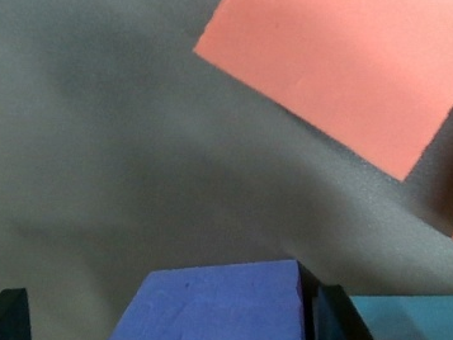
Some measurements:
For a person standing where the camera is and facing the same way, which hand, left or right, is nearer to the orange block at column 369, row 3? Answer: Right
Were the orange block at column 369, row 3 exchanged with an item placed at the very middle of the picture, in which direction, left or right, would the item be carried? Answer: Right
